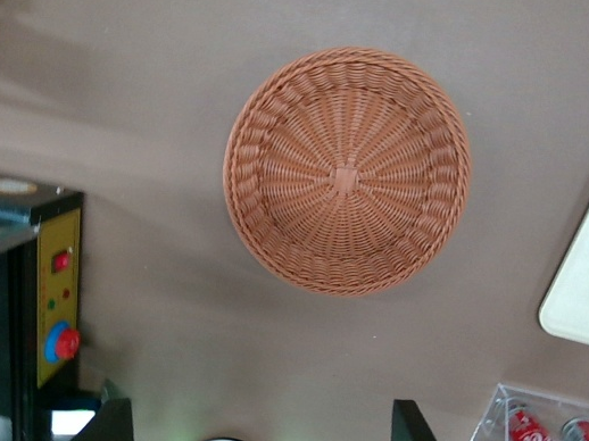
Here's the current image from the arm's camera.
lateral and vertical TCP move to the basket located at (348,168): Right: 7.8 centimetres and up: 10.7 centimetres.
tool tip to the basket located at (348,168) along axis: 42.6 centimetres.
